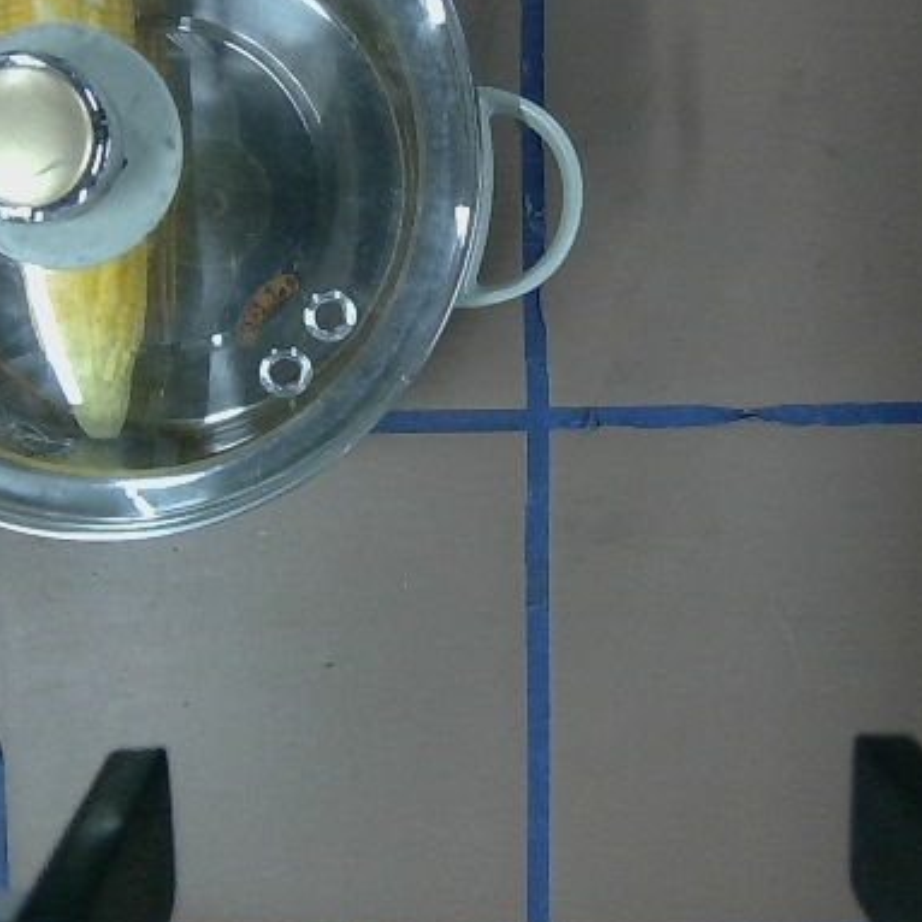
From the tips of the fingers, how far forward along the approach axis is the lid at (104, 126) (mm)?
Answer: 149 mm.
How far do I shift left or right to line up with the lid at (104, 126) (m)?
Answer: Left: 0.096 m.
